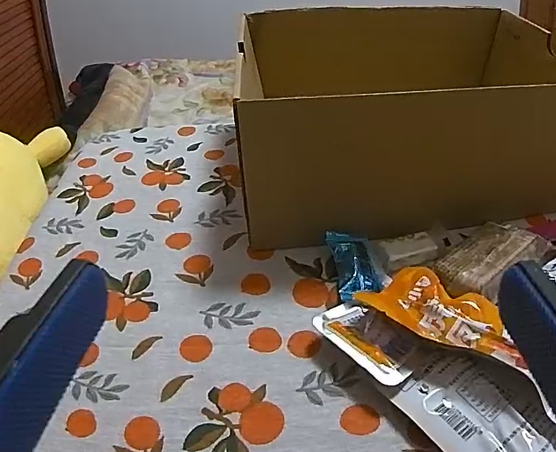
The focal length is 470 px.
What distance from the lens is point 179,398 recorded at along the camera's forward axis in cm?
25.5

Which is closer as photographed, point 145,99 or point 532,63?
point 532,63

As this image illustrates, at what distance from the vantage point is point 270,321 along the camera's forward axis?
11.77 inches

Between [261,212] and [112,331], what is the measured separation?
0.433 feet

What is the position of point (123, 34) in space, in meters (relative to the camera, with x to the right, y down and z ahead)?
(-0.767, -0.896, 2.062)

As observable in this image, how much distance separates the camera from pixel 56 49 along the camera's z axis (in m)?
2.077

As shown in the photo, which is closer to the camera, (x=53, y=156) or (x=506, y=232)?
(x=506, y=232)

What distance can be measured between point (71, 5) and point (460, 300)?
2288mm

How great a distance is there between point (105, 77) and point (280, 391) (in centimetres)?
113.7

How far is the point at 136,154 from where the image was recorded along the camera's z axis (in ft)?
1.571

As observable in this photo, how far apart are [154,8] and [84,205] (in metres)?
1.914

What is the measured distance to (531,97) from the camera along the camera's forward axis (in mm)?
279

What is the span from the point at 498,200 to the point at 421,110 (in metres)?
0.114

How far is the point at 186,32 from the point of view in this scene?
208.2 cm

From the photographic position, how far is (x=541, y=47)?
39.2cm

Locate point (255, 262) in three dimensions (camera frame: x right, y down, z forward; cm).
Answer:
(-1.7, 2.7, 34.4)

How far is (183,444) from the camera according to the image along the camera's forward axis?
231 mm

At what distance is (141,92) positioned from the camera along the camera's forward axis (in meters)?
1.164

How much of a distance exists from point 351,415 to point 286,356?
0.056 meters

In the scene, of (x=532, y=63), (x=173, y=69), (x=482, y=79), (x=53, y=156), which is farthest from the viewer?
(x=173, y=69)

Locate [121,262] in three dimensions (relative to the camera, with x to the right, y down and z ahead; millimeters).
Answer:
(-120, 31, 348)

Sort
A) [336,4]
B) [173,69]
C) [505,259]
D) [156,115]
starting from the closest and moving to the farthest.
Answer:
[505,259]
[156,115]
[173,69]
[336,4]

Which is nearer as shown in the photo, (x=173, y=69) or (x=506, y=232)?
(x=506, y=232)
